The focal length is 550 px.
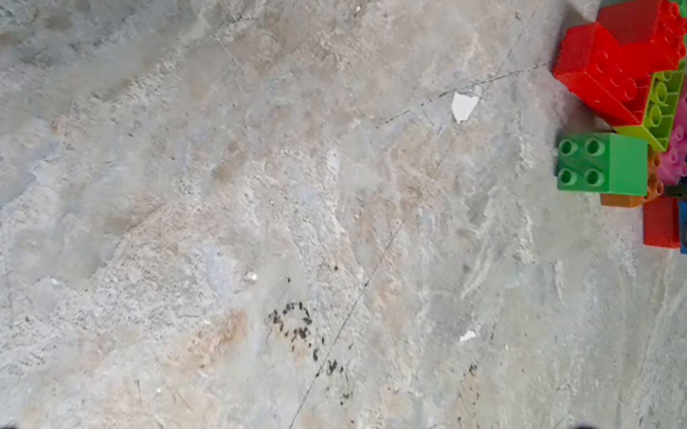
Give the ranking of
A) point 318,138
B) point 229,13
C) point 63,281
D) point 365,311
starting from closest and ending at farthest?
point 63,281 < point 229,13 < point 318,138 < point 365,311

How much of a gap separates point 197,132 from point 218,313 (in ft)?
0.218

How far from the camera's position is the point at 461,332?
0.307 meters

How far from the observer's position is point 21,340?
0.591 ft

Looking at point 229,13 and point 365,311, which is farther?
point 365,311

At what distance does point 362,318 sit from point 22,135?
0.161m

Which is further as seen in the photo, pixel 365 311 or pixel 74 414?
pixel 365 311

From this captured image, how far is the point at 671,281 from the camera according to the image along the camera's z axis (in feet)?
1.437

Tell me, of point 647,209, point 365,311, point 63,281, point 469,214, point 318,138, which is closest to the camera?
point 63,281

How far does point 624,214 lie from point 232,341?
295 millimetres

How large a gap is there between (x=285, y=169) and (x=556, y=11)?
0.710 ft

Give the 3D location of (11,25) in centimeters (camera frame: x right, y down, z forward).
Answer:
(-10.9, -5.8, 16.7)

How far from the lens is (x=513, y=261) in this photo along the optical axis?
0.330m

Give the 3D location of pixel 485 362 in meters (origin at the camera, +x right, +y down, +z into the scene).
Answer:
(0.074, 0.072, 0.320)

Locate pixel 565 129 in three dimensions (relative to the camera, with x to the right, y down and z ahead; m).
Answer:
(0.135, -0.051, 0.353)

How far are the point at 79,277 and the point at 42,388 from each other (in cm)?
3.5

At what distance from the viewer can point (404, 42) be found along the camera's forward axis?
270mm

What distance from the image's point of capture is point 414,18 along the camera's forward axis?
0.895 ft

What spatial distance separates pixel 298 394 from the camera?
0.811 feet

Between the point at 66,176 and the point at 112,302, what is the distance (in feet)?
0.146

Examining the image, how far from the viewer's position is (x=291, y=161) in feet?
0.772

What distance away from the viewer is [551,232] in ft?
1.147

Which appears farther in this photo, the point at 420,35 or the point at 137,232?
the point at 420,35
